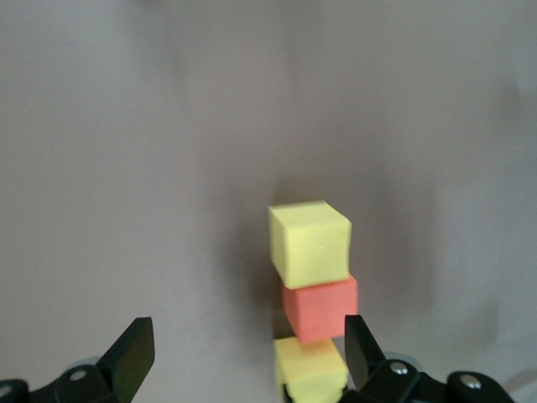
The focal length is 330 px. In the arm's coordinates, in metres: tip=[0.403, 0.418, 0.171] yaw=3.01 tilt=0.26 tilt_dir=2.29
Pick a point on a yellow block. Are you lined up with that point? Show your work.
Yellow block: at (310, 234)
Where the gripper would land: (223, 215)
Gap right in the image ~ 0.070 m
Gap up in the image ~ -0.003 m
Image right, in the arm's axes = (cos(yaw), sin(yaw)) = (cos(3.01), sin(3.01)) = (-0.991, 0.131)
Image up, in the arm's axes = (-sin(yaw), cos(yaw)) = (-0.131, -0.991)
Move = gap right * image right + gap up * image up = 0.070 * (-0.991, 0.131) + (-0.003) * (-0.131, -0.991) = (-0.069, 0.012) m
New position = tip + move = (0.403, 0.418) + (-0.069, 0.012) = (0.334, 0.430) m
Distance to move = sqrt((-0.069)**2 + 0.012**2) = 0.070 m
Lined up (within 0.02 m)? 0.070 >= 0.02, so no
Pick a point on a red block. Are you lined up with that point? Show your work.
Red block: at (315, 310)
Where the gripper would land: (223, 215)
Gap right in the image ~ 0.076 m
Gap up in the image ~ -0.076 m
Image right, in the arm's axes = (cos(yaw), sin(yaw)) = (cos(3.01), sin(3.01)) = (-0.991, 0.131)
Image up, in the arm's axes = (-sin(yaw), cos(yaw)) = (-0.131, -0.991)
Move = gap right * image right + gap up * image up = 0.076 * (-0.991, 0.131) + (-0.076) * (-0.131, -0.991) = (-0.065, 0.085) m
New position = tip + move = (0.403, 0.418) + (-0.065, 0.085) = (0.338, 0.503) m
Distance to move = sqrt((-0.065)**2 + 0.085**2) = 0.107 m
Lined up (within 0.02 m)? 0.107 >= 0.02, so no
